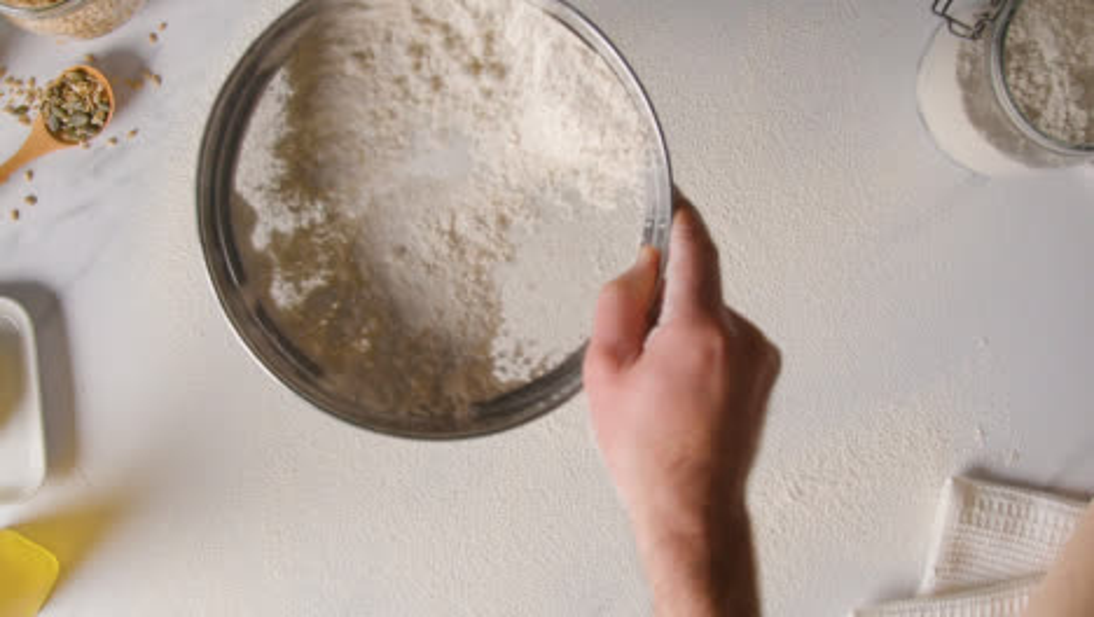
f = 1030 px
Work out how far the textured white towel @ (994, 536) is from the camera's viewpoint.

~59.2 cm.

